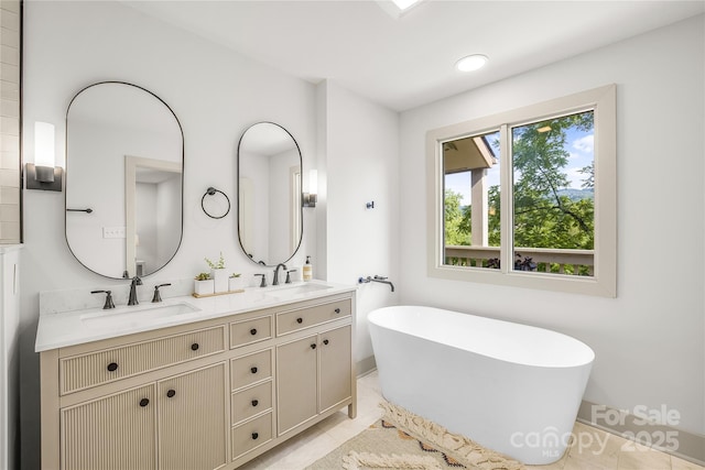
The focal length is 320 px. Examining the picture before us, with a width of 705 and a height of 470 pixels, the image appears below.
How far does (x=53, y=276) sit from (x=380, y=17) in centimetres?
233

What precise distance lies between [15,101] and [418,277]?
3.13 meters

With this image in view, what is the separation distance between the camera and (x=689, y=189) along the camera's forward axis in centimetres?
195

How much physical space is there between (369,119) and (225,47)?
1.40m

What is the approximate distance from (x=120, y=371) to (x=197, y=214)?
3.49ft

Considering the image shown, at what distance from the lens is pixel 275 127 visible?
2.55m

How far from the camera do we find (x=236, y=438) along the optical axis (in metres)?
1.69

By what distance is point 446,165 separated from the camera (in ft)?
10.7

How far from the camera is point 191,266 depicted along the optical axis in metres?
2.09

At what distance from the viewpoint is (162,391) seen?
1456mm

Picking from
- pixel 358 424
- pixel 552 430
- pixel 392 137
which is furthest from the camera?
pixel 392 137

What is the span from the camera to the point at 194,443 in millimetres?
1547

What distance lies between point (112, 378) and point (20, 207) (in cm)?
97

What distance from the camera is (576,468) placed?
184 centimetres

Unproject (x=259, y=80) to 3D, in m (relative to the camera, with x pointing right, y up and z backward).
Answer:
(-0.72, 1.19, -2.46)

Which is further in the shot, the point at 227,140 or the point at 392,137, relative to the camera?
the point at 392,137

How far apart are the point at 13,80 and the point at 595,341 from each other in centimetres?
374

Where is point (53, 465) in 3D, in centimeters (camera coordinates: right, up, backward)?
(-112, -86, -119)

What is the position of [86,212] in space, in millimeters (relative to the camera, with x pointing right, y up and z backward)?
(-1423, 118, -1698)

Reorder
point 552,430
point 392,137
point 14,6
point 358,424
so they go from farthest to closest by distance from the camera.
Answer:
point 392,137, point 358,424, point 552,430, point 14,6

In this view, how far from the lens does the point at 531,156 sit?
2709 mm

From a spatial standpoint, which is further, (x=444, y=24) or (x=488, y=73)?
(x=488, y=73)

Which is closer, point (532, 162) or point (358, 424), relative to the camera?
point (358, 424)
